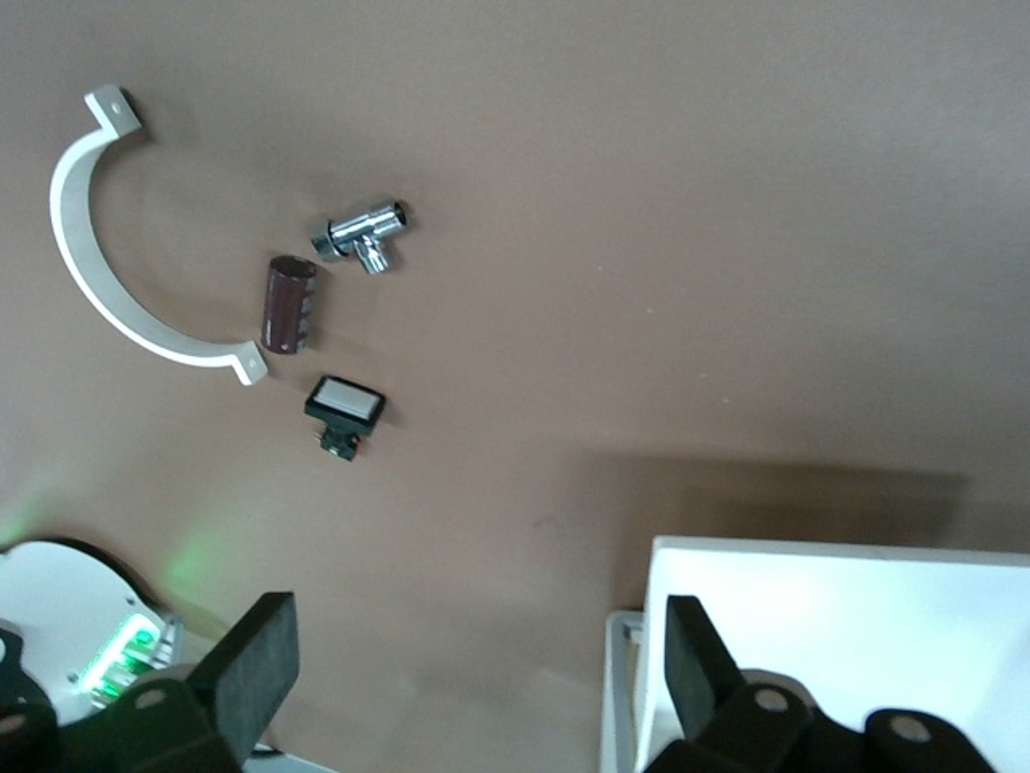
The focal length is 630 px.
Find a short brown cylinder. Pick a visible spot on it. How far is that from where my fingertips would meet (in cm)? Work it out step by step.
Where the fingertips would meet: pixel (481, 629), depth ≈ 16.4 cm
Short brown cylinder: pixel (288, 303), depth ≈ 40.5 cm
Forward = object depth − fingertip depth = 40.5 − 16.4 = 24.1 cm
Right of the fingertips ≈ -14.0 cm
Down from the fingertips ≈ -12.1 cm
Straight-line distance = √(forward² + right² + down²) = √(24.1² + (-14.0)² + (-12.1)²) = 30.4 cm
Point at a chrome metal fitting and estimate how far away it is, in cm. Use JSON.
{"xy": [364, 239], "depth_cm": 38.3}
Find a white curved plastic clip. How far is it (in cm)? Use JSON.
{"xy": [102, 284], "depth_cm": 43.1}
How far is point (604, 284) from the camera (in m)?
0.395
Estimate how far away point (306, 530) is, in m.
0.548
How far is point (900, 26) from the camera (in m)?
0.306
